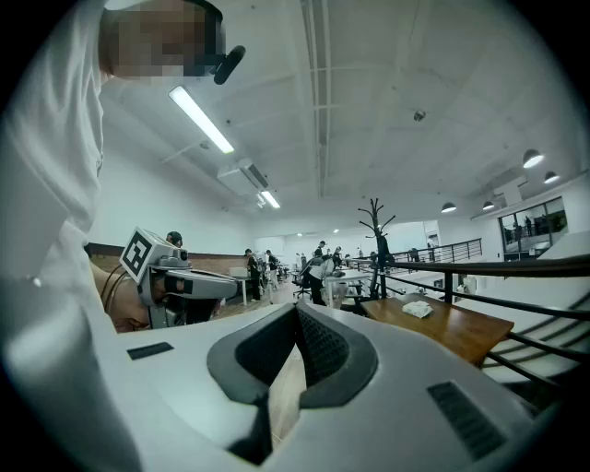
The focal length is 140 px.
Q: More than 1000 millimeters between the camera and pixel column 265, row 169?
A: Yes.
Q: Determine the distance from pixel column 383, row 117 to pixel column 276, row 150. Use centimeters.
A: The straight-line distance between pixel column 383, row 117 and pixel column 276, row 150 is 227.7 centimeters.
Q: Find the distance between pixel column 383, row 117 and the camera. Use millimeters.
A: From where the picture was taken, pixel column 383, row 117 is about 1916 millimeters away.
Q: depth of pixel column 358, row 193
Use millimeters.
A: Seen from the camera, pixel column 358, row 193 lies at a depth of 4561 millimeters.
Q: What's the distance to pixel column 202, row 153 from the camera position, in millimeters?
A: The depth of pixel column 202, row 153 is 2221 millimeters.
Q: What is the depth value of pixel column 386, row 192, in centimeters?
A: The depth of pixel column 386, row 192 is 433.8 centimeters.
